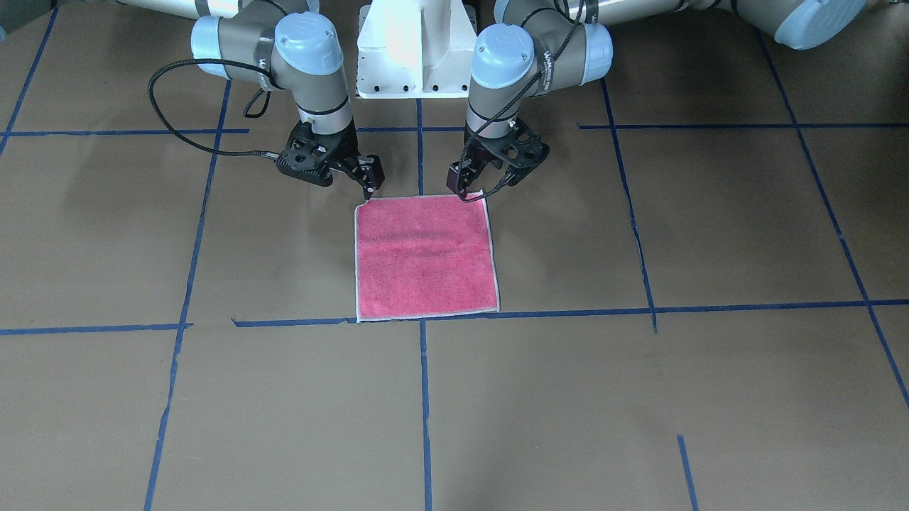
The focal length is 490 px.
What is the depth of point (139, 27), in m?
1.072
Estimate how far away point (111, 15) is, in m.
1.078
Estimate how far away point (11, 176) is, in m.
0.906
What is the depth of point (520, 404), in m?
0.780
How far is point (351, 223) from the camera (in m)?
0.894
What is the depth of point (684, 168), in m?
0.985
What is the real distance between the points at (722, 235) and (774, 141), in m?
0.272
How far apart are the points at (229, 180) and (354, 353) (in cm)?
41.5
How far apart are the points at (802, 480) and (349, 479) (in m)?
0.692
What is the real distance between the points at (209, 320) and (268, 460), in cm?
25.2
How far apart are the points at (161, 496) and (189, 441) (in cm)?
7.9
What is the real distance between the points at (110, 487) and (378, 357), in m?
0.422
